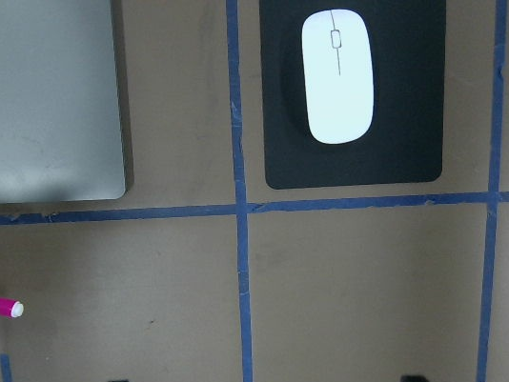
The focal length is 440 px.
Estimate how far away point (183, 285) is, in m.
0.436
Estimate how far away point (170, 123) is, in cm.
40.8
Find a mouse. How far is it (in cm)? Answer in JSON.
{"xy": [337, 77], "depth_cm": 37.7}
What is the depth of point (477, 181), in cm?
41.6
